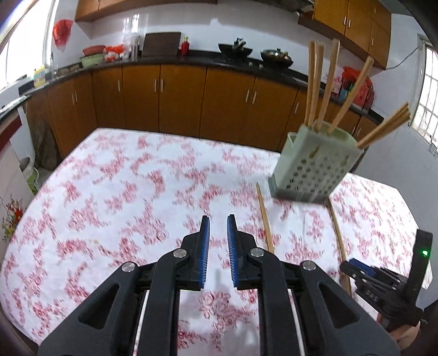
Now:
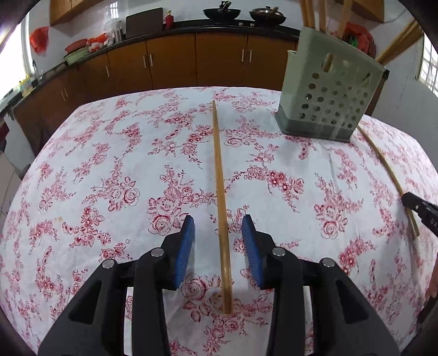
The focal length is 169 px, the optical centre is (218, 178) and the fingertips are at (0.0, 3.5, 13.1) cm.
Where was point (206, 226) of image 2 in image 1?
[215, 261]
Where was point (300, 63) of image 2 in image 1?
[294, 151]
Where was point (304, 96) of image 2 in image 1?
[292, 174]
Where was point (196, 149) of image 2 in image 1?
[208, 205]
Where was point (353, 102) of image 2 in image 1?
[330, 177]
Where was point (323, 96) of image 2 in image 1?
[307, 174]
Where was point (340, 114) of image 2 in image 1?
[318, 185]
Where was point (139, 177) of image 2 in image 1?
[167, 222]
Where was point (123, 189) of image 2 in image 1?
[155, 229]
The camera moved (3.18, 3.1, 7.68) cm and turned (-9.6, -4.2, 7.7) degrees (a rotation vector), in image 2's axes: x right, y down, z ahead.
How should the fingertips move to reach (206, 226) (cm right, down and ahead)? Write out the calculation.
In image 1: (215, 261)
Lens distortion: small
Corrected for the turn = (215, 261) rotated by (9.6, 4.2, -7.7) degrees = (236, 227)
Disparity in x = 236 - 206 = 30 px
Pixels from centre = 236 - 218 = 18 px
Depth = (focal length * move right - pixels from centre * move ahead) / disparity = (169 * 3.18 - 18 * 7.68) / 30 = (537.42 - 138.24) / 30 = 399.18 / 30 = 13.3 cm
Right of the camera = (x - centre x) * depth / focal length = (206 - 218) * 13.3 / 169 = -0.9 cm
Down from the camera = (y - centre y) * depth / focal length = (226 - 178) * 13.3 / 169 = 3.8 cm
From the fingertips = (right, down, depth) - fingertips = (-0.9, 3.8, 13.3) - (0.0, 3.5, 13.1) = (-0.9, 0.3, 0.2) cm
Between the fingers? yes
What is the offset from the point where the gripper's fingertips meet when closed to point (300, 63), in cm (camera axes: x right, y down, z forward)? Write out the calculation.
In image 1: (294, 151)
Lens distortion: too large to triangulate
Estimated depth ~ 13.6 cm
Right of the camera ~ 8.9 cm
Down from the camera ~ -12.4 cm
From the fingertips = (right, down, depth) - fingertips = (8.9, -12.4, 13.6) - (0.0, 3.5, 13.1) = (8.9, -15.9, 0.5) cm
Between the fingers? no
